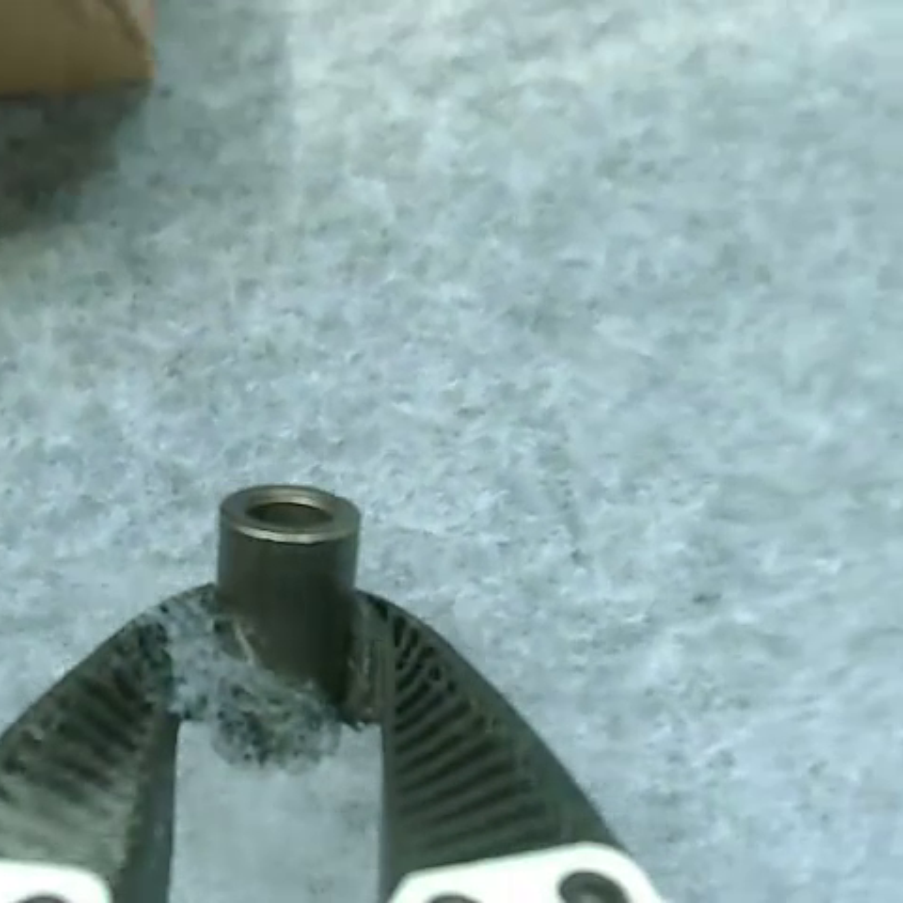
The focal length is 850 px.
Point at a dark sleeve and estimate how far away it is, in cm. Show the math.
Location: (286, 565)
Opposite edges: (278, 671), (292, 486)
Apparent size = sqrt((292 - 278)^2 + (671 - 486)^2) = 186 px
Real size ≈ 2.4 cm
Depth = focal length * real size / apparent size = 850 * 2.4 / 186 = 11.0 cm
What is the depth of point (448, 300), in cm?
14.1
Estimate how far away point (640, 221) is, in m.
0.138
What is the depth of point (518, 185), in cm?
13.8
